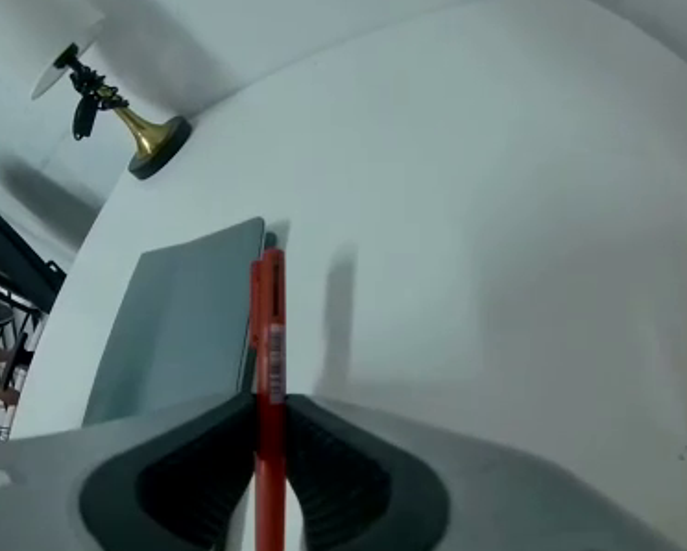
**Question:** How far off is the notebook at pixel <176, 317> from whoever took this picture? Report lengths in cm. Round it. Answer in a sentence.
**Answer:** The camera is 18 cm from the notebook at pixel <176, 317>.

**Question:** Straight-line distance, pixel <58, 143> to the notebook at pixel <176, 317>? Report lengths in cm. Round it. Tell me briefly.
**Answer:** 72 cm or so.

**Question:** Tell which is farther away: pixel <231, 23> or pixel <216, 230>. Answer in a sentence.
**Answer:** That's pixel <231, 23>.

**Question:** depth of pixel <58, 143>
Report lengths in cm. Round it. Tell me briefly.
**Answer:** Maybe 42 cm.

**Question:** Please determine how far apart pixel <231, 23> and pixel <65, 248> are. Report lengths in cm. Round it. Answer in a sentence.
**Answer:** That's roughly 127 cm.

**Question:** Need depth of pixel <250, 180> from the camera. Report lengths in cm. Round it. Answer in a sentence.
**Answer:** I'd estimate 25 cm.

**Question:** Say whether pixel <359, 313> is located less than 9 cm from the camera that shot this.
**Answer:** nope

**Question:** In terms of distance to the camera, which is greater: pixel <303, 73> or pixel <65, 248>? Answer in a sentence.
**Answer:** The farther one is pixel <65, 248>.

